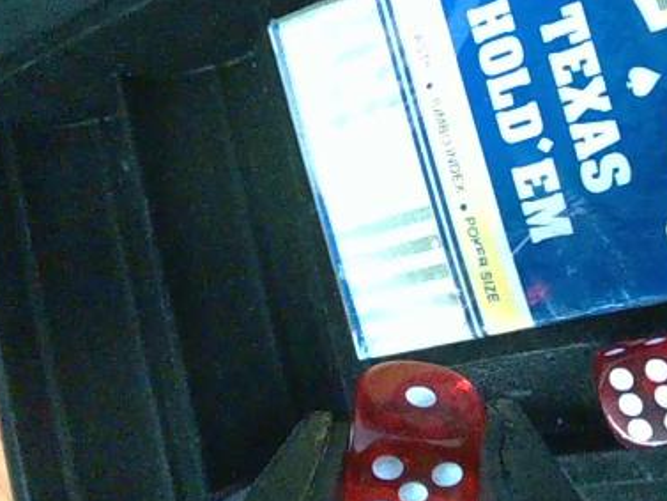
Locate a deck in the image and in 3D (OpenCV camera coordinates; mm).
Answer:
(613,89), at (42, -24, 99)

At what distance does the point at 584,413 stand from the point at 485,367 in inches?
0.81

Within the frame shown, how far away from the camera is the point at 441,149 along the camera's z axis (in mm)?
114

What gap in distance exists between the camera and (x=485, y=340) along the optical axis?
123mm

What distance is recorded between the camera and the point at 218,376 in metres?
0.161

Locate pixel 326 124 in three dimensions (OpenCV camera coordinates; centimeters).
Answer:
(-0.1, -2.3, 12.5)

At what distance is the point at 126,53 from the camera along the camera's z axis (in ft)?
0.504

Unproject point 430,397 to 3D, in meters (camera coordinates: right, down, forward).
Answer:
(0.012, 0.018, 0.087)

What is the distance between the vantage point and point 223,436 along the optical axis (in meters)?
0.160

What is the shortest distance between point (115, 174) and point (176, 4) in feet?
0.213

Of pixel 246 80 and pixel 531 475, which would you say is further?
pixel 246 80

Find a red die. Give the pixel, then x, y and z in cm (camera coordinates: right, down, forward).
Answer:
(413, 448), at (1.0, 2.3, 8.3)

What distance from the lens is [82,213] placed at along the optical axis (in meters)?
0.188

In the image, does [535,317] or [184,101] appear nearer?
[535,317]

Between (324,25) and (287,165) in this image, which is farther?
(287,165)

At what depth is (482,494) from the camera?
0.077m

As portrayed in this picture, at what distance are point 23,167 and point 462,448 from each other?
0.150 m

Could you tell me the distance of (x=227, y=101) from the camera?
16.5 cm

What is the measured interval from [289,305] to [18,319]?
0.237 ft
